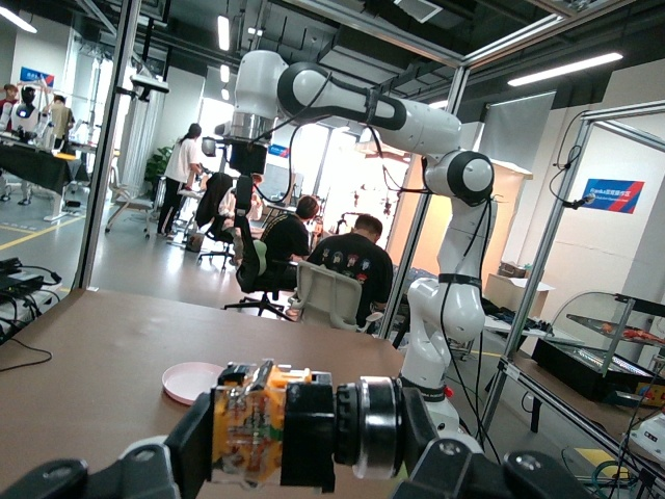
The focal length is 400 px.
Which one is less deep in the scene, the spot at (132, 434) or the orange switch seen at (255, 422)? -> The orange switch seen at (255, 422).
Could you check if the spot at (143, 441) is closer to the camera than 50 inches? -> Yes.
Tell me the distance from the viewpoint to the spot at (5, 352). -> 92.7 centimetres.
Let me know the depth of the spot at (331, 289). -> 237.0 centimetres.
